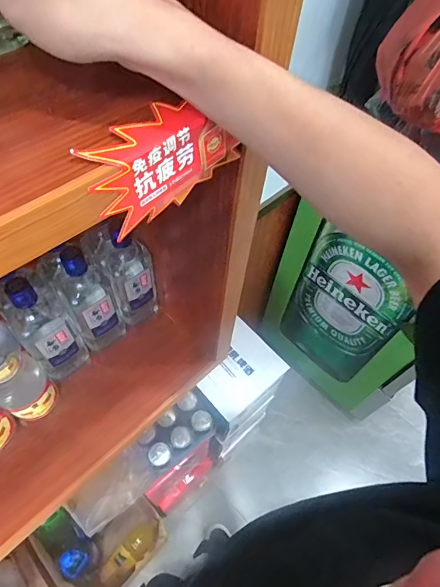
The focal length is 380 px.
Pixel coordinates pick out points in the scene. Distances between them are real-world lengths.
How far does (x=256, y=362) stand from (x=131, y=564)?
2.733 ft

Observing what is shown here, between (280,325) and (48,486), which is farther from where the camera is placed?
(280,325)

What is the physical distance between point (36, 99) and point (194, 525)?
158.1cm

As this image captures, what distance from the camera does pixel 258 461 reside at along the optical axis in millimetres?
1603

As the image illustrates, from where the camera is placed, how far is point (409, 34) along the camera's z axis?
0.53 meters

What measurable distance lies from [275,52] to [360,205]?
0.12 meters

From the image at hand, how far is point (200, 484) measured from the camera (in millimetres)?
1507

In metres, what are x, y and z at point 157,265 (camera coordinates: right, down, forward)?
(-0.103, -0.046, 0.626)

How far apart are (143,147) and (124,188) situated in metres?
0.03

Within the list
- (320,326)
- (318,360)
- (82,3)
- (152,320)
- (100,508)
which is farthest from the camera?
(318,360)

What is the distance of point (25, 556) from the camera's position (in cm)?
118.9

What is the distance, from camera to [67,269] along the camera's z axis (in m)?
0.50

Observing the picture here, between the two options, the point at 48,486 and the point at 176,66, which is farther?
the point at 48,486

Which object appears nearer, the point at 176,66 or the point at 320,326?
the point at 176,66

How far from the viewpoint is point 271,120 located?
230 mm

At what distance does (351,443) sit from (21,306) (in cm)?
154.9

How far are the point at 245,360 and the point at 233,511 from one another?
2.609 ft

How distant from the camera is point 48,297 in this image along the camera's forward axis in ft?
1.70

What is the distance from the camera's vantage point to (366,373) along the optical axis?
151.7cm

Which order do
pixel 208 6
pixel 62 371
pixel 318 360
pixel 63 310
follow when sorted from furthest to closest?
pixel 318 360 → pixel 62 371 → pixel 63 310 → pixel 208 6

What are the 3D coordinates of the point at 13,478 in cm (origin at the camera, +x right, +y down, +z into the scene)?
(-31.2, 28.0, 56.9)

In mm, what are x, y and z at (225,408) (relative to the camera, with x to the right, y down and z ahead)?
(15, 314, 1028)

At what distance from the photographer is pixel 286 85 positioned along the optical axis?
221 mm
